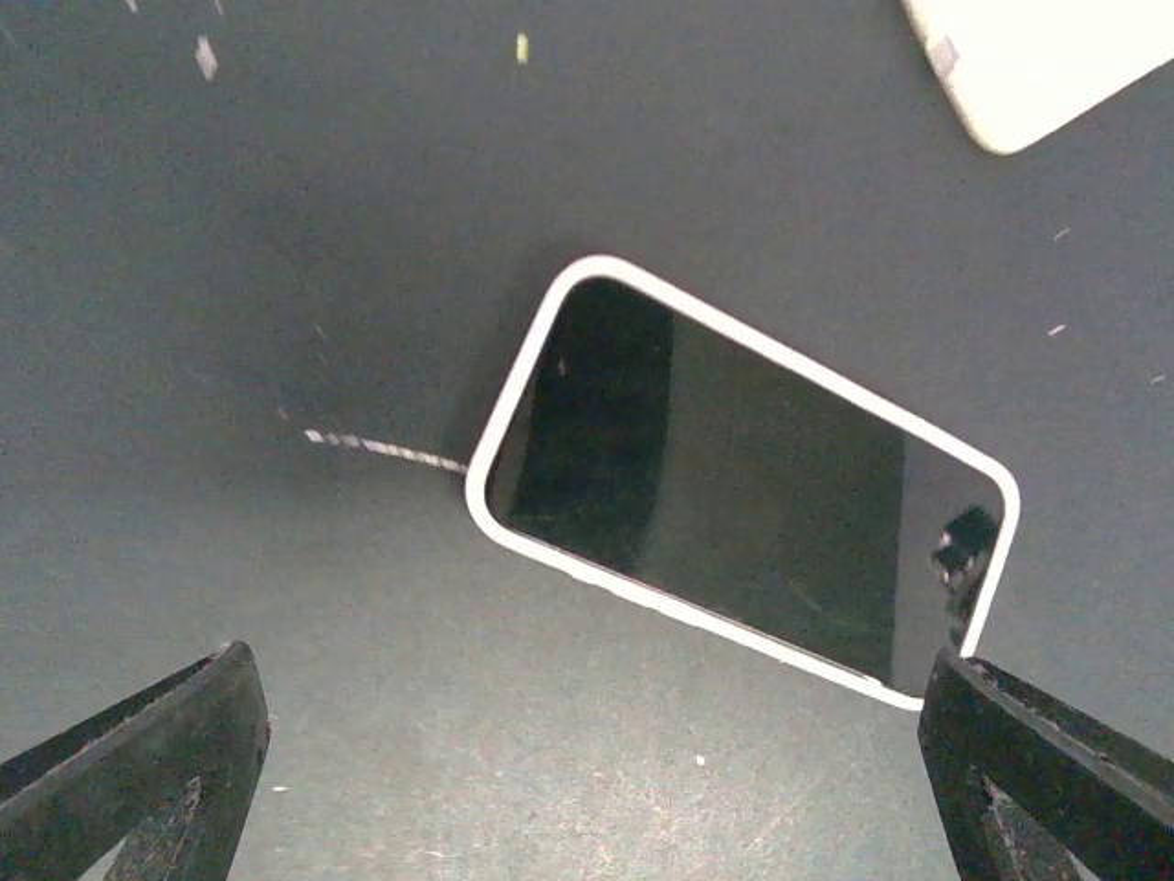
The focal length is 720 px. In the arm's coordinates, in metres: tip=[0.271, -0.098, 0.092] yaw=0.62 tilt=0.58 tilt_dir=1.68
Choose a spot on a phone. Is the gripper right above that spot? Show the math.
Phone: pixel (674, 459)
Where the gripper would land: (487, 595)
Gap right in the image ≈ 0.046 m
Gap up in the image ≈ 0.035 m
Image right, in the arm's axes = (cos(yaw), sin(yaw)) = (cos(0.62), sin(0.62)) = (0.814, 0.581)
Image up, in the arm's axes = (-sin(yaw), cos(yaw)) = (-0.581, 0.814)
Move = gap right * image right + gap up * image up = 0.046 * (0.814, 0.581) + 0.035 * (-0.581, 0.814) = (0.017, 0.055) m
New position = tip + move = (0.271, -0.098) + (0.017, 0.055) = (0.288, -0.043) m
Distance to move = sqrt(0.017^2 + 0.055^2) = 0.058 m
Lined up (within 0.02 m)? 0.058 >= 0.02, so no
